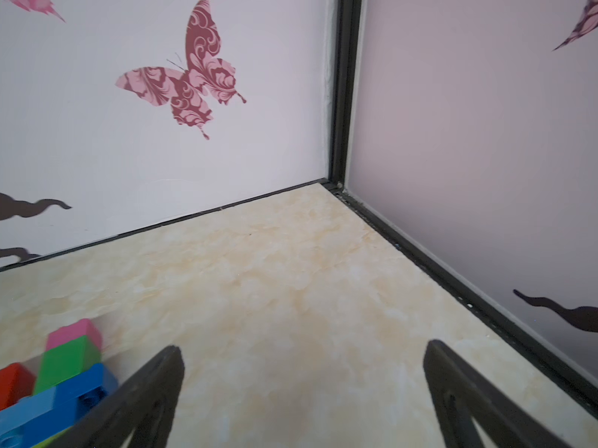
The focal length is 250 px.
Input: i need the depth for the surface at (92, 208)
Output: Roughly 41.4 centimetres.
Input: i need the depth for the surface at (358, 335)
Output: Roughly 27.6 centimetres.
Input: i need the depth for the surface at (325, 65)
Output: Roughly 49.8 centimetres.
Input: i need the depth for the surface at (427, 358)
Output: Roughly 9.7 centimetres.
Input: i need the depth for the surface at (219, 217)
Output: Roughly 45.6 centimetres.
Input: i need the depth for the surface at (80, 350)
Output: Roughly 23.8 centimetres.
